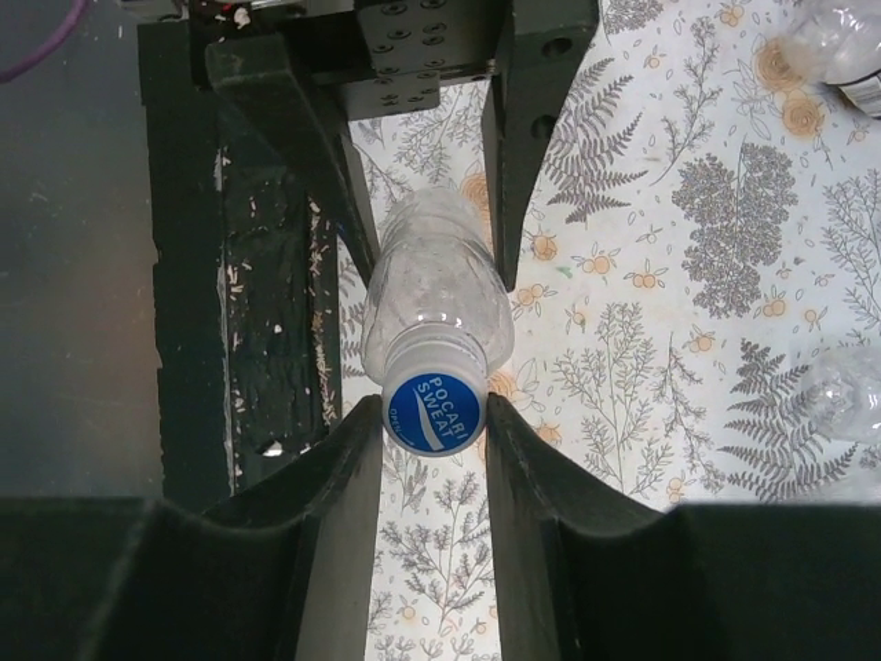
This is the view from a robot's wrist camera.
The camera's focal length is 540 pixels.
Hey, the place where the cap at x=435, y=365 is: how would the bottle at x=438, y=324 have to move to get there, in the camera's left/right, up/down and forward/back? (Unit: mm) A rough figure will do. Left: 1 mm, down: 11 mm, back: 24 mm
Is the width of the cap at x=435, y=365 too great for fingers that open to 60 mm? No
